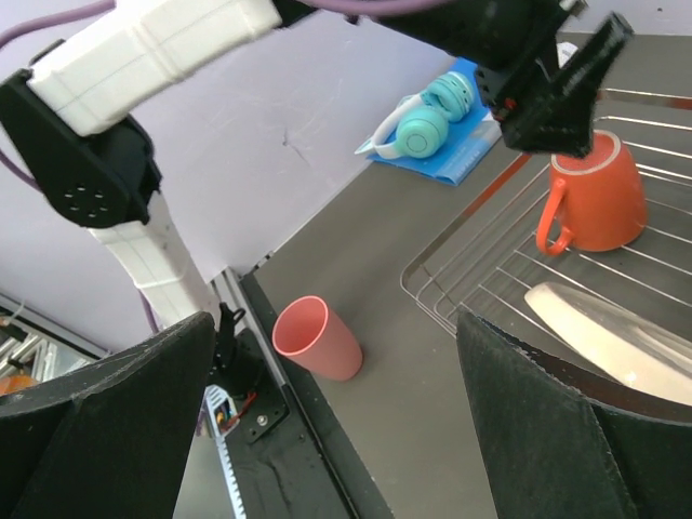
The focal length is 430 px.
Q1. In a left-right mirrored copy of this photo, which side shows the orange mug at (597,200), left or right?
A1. Left.

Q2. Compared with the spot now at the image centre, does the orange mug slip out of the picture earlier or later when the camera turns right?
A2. Later.

